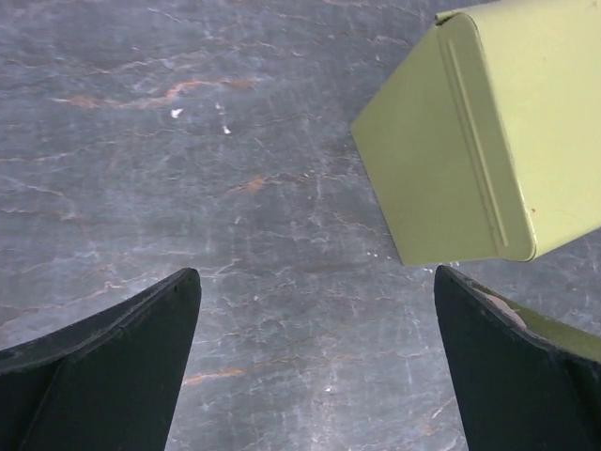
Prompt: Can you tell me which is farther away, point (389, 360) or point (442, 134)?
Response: Point (389, 360).

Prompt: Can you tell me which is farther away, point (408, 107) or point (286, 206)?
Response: Point (286, 206).

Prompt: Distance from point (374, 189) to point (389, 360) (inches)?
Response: About 6.5 in.

